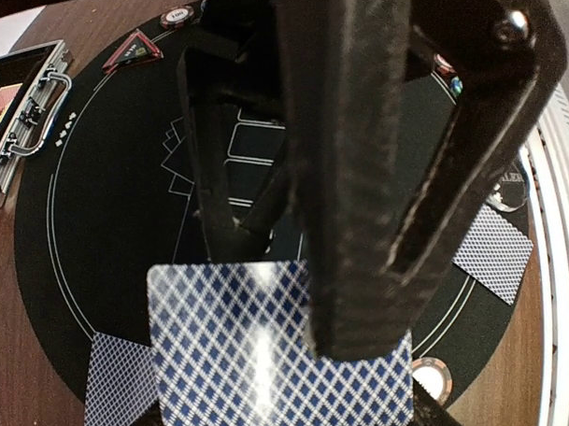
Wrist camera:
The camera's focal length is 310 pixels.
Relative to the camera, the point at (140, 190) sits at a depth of 23.0 cm.
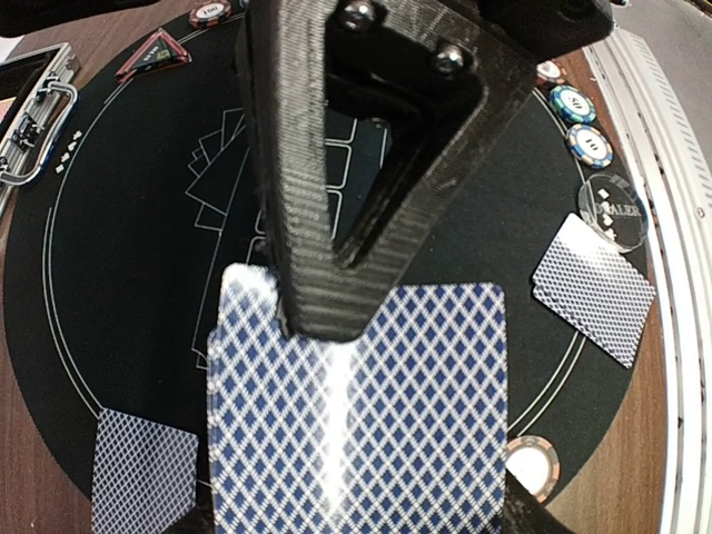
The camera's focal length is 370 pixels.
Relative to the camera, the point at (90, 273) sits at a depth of 19.1 cm.
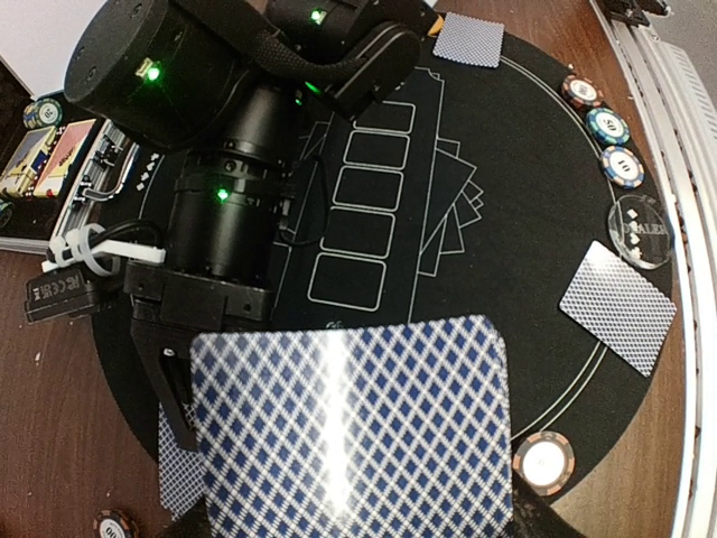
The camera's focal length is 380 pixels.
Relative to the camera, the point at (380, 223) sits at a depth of 25.3 cm.
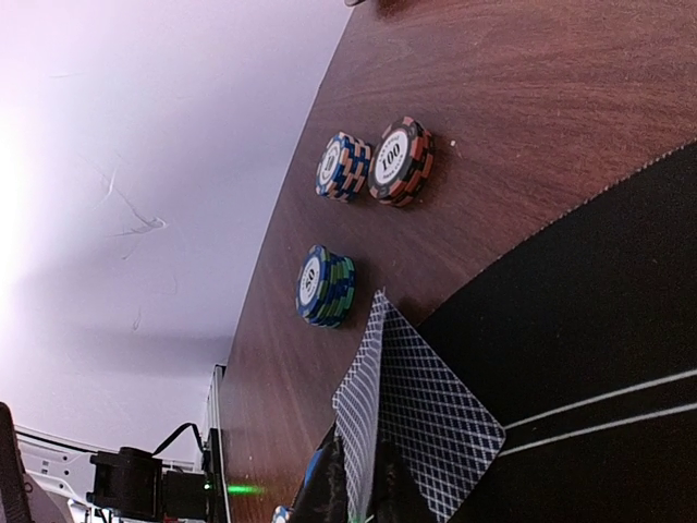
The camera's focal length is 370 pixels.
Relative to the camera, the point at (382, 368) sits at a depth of 13.4 cm.
